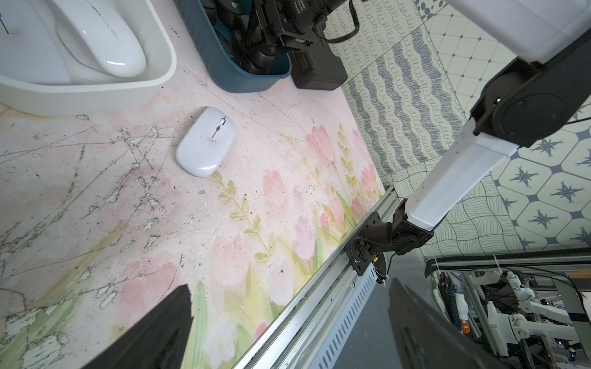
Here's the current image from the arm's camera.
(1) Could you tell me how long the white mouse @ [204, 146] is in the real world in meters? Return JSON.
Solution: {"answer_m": 0.104}
